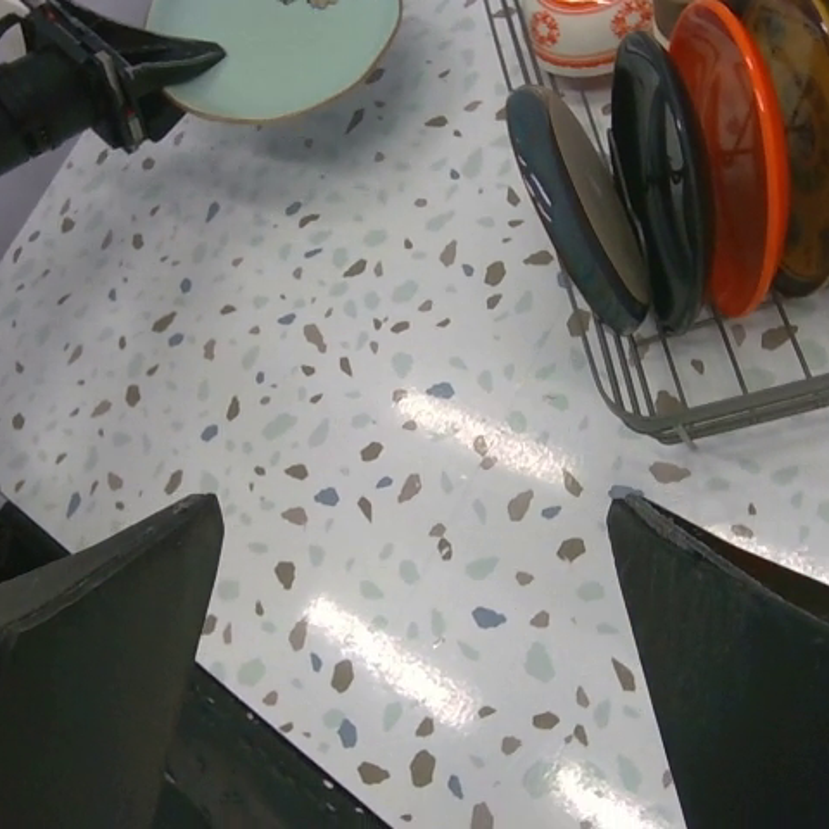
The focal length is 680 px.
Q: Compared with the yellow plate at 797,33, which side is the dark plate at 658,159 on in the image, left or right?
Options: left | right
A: left
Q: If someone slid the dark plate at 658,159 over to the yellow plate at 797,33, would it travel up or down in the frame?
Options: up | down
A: up
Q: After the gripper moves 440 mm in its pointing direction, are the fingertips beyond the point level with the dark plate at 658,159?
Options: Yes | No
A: Yes
